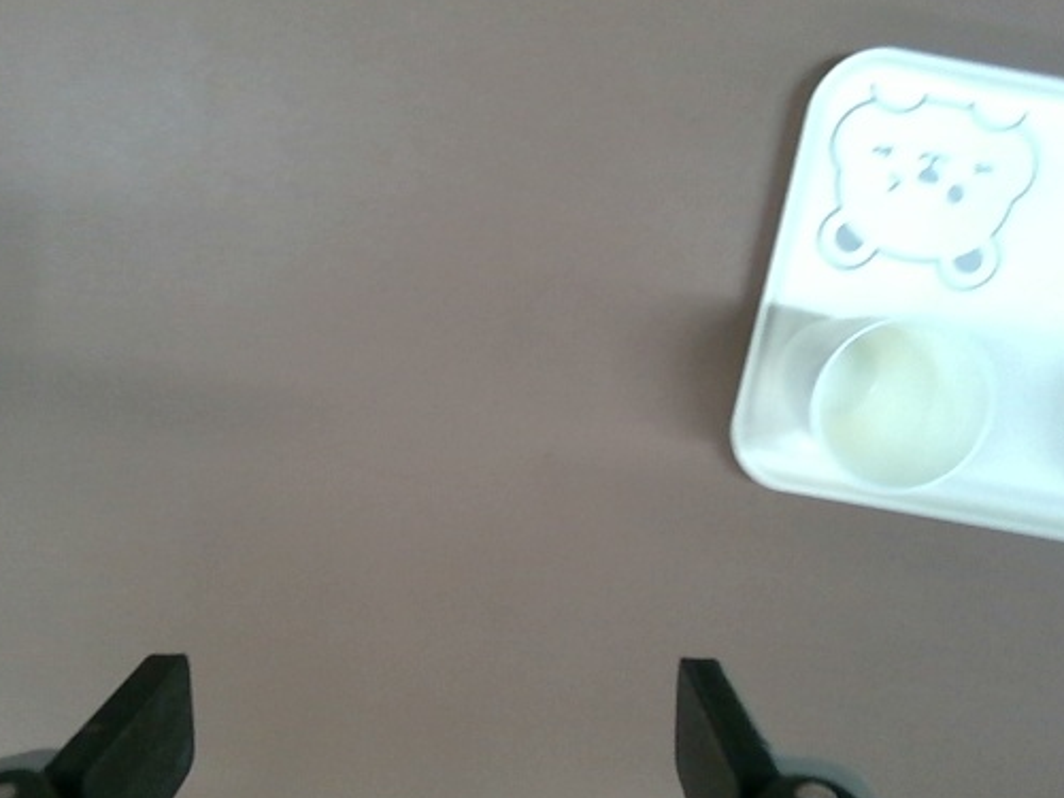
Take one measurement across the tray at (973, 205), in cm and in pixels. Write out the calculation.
Physical size ≈ 22.4 cm
Edges: (940, 516), (1019, 72)
Size in the image = sqrt((1019 - 940)^2 + (516 - 72)^2) = 451 px
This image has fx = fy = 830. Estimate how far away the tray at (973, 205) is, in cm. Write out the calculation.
Distance from the camera = focal length * physical size / size in the image = 830 * 22.4 / 451 = 41.2 cm
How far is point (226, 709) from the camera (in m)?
0.480
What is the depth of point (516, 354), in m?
0.434
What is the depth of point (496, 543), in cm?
45.4
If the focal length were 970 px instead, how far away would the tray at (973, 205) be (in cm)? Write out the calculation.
Distance from the camera = focal length * physical size / size in the image = 970 * 22.4 / 451 = 48.2 cm
